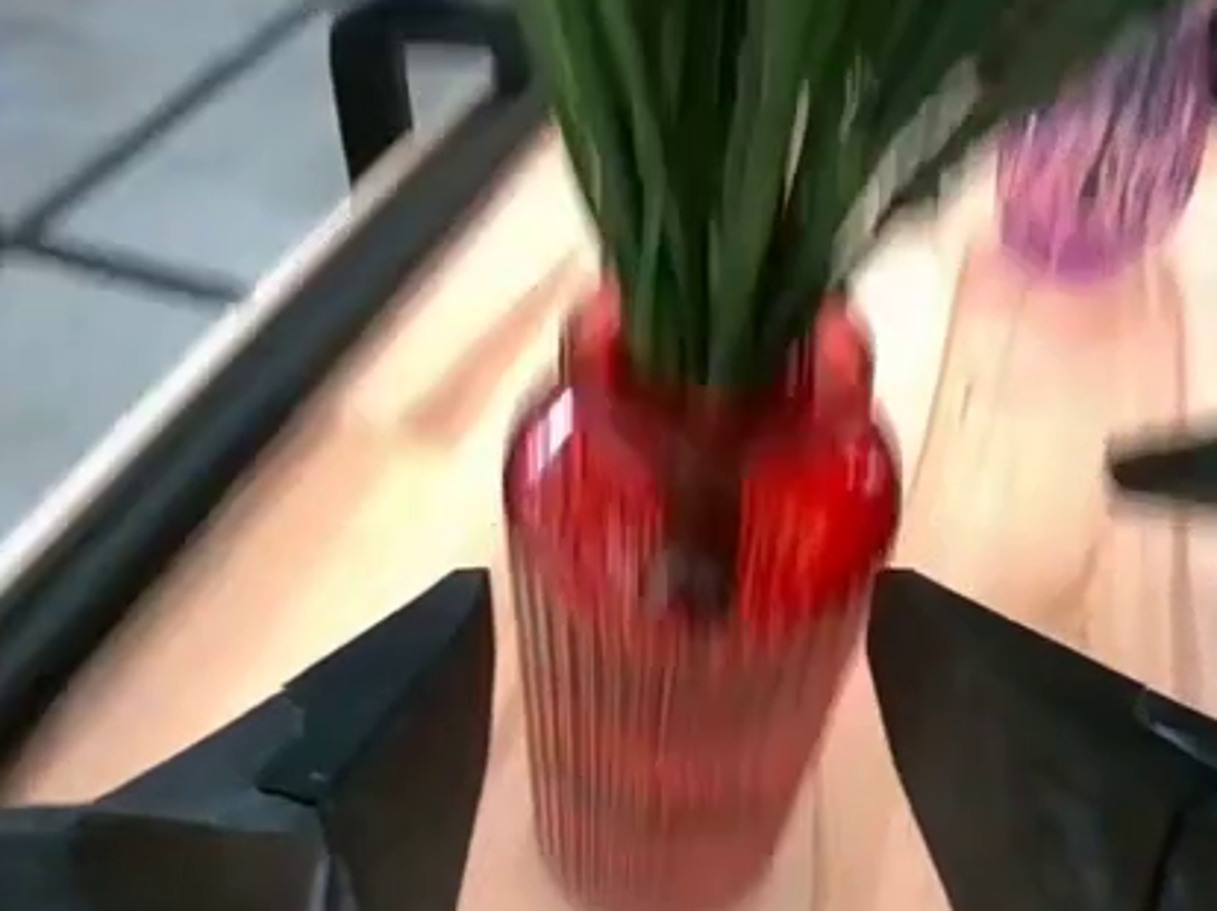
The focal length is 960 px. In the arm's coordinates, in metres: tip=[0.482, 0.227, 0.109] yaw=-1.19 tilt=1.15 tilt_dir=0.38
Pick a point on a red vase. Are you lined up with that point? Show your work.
Red vase: at (695, 606)
Spot straight below the gripper: (682, 618)
Error right in the image ≈ 0.001 m
Error up in the image ≈ -0.001 m
Image right, in the arm's axes = (cos(yaw), sin(yaw)) = (cos(-1.19), sin(-1.19)) = (0.372, -0.928)
Image up, in the arm's axes = (-sin(yaw), cos(yaw)) = (0.928, 0.372)
Move = error right × image right + error up × image up = 0.001 × (0.372, -0.928) + (-0.001) × (0.928, 0.372) = (-0.001, -0.001) m
Target = tip + move = (0.482, 0.227) + (-0.001, -0.001) = (0.481, 0.226) m
Length of the move = √((-0.001)² + (-0.001)²) = 0.001 m
Lined up (within 0.02 m)? 0.001 < 0.02, so yes
